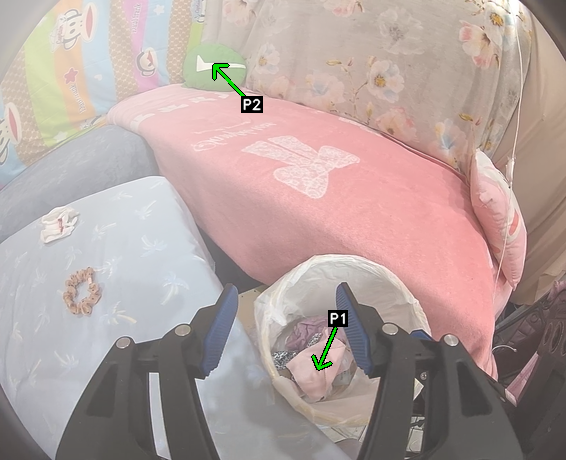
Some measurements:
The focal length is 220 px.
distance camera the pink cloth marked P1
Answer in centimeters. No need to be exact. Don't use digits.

thirty-five centimetres

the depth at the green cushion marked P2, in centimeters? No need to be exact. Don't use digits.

eighty-three centimetres

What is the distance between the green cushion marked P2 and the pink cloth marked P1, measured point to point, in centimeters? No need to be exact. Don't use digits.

one hundred twenty-eight centimetres

